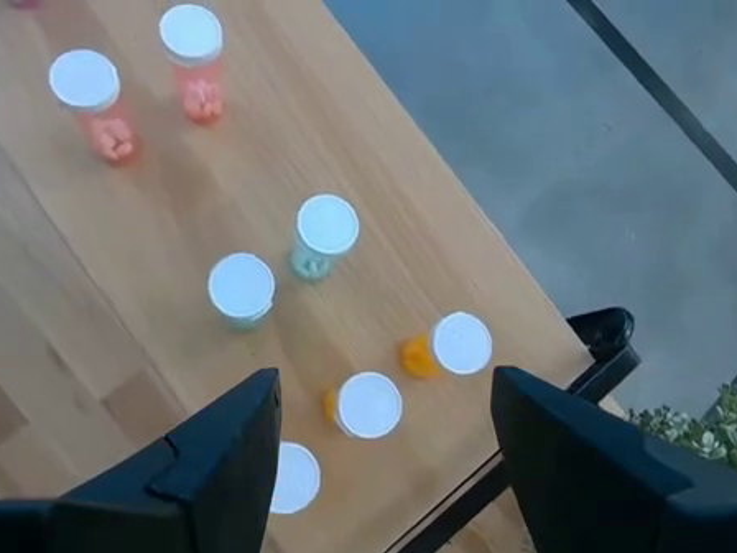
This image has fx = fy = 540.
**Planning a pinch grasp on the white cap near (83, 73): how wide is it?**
27 millimeters

